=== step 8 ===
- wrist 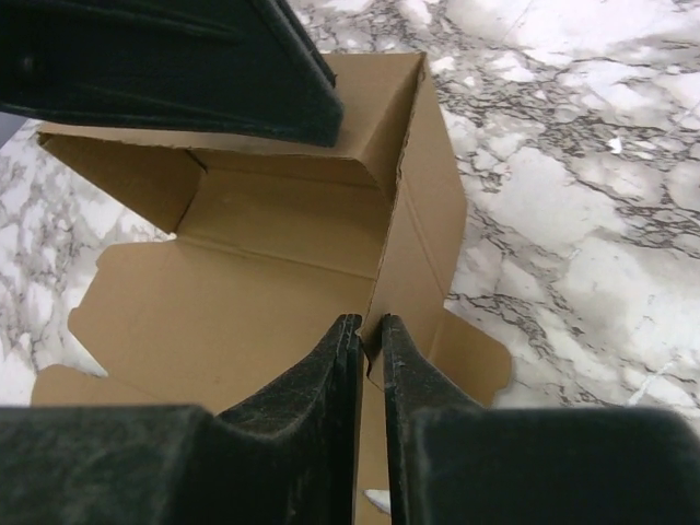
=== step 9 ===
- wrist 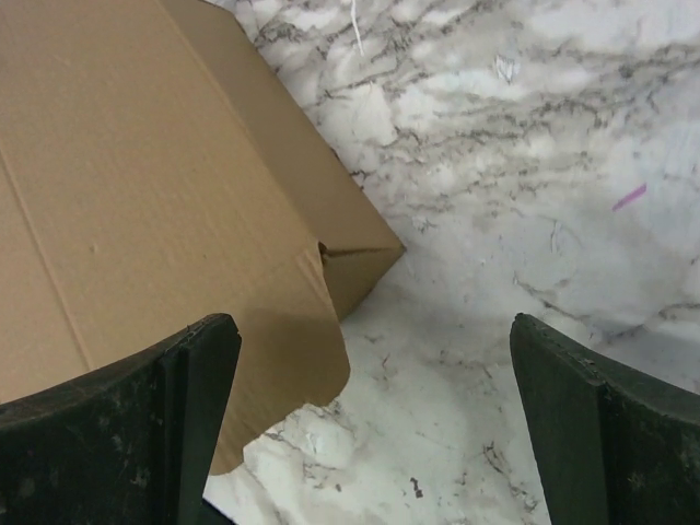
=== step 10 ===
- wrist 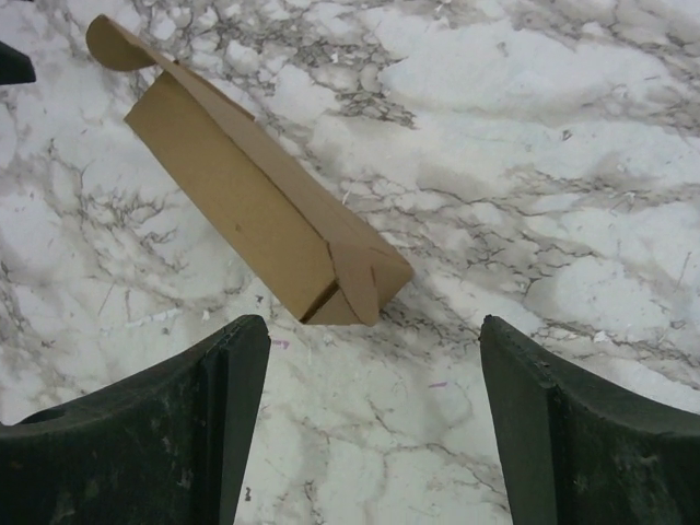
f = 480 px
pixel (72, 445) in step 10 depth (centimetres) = 6
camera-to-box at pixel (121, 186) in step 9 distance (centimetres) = 20
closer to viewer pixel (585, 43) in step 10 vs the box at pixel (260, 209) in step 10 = box at pixel (260, 209) in step 10
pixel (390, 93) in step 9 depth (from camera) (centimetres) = 21
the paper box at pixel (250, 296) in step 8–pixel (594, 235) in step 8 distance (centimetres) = 17
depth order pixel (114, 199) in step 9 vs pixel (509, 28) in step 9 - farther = pixel (114, 199) in step 9
